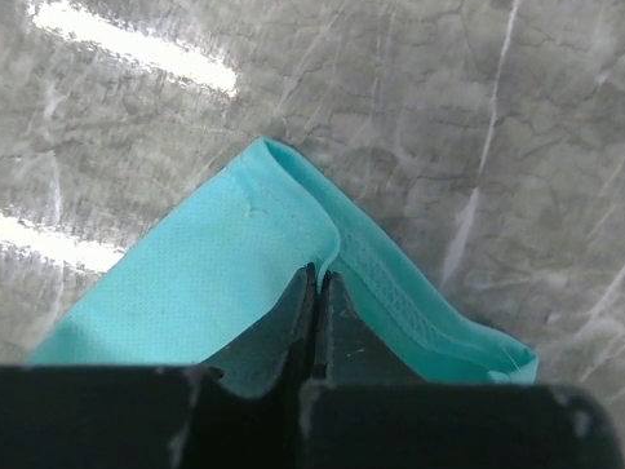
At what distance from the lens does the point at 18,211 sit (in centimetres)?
15.5

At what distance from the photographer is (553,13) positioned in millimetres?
147

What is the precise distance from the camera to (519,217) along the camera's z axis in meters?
0.164

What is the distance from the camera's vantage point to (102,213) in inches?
6.16

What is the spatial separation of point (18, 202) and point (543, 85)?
0.164 meters

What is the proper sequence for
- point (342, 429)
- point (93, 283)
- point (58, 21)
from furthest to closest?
point (93, 283) > point (58, 21) > point (342, 429)

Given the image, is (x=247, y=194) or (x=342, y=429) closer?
(x=342, y=429)

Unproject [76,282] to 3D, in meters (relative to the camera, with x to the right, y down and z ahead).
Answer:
(-0.073, 0.015, 0.162)

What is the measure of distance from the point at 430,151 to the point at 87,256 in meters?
0.111

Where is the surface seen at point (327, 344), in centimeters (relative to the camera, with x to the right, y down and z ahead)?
(0.3, 2.0, 9.1)

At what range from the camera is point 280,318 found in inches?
4.14

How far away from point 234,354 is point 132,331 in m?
0.093

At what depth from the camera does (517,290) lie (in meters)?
0.171

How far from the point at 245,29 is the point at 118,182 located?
2.33 inches

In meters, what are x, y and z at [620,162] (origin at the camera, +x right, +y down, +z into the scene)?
(0.102, -0.024, 0.160)

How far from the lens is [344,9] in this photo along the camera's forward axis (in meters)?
0.144

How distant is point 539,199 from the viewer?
16.2cm

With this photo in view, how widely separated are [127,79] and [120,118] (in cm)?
1.1

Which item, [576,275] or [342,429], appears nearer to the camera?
[342,429]

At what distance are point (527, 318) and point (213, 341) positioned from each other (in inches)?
4.25

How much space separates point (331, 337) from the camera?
9.3cm

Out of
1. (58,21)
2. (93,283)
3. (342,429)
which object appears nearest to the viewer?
(342,429)

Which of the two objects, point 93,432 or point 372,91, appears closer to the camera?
point 93,432
